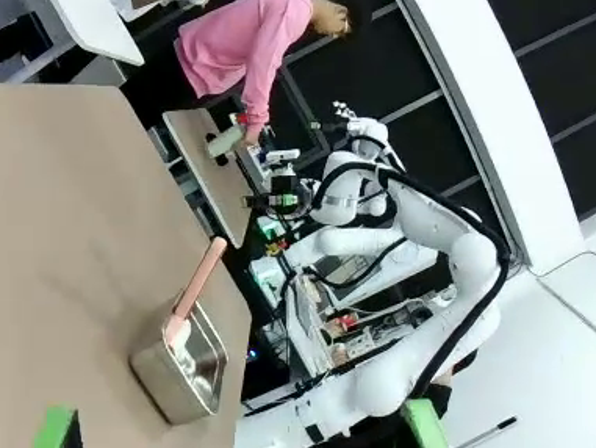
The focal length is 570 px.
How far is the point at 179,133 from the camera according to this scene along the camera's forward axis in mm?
2120

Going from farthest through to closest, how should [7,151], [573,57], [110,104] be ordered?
1. [573,57]
2. [110,104]
3. [7,151]

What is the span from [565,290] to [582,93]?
163.4cm

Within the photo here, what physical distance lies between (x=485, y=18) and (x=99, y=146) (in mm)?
4089

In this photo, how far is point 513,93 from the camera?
433.3cm

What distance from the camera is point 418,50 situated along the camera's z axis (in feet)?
14.803

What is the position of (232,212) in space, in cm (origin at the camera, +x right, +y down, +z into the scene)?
(-27.2, -5.0, 235.6)

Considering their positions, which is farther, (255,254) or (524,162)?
(524,162)

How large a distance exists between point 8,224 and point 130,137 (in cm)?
56.7

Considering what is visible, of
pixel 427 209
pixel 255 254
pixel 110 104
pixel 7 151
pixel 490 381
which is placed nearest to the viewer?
pixel 7 151

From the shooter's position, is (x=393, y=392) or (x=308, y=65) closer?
(x=393, y=392)

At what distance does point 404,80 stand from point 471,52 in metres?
0.625

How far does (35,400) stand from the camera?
1.366ft

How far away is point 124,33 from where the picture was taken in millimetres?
1544

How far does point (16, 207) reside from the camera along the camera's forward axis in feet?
1.764

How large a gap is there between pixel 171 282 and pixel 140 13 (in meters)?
1.376

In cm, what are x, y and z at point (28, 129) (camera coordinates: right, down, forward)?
(-33.2, -12.3, 64.8)

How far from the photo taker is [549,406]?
3.164 m

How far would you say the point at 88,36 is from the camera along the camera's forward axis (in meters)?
1.179

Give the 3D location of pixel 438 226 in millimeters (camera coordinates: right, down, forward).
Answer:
(301, 3, 1192)

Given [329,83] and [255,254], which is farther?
[329,83]

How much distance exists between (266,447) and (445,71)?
12.853 ft

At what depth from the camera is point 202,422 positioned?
717mm
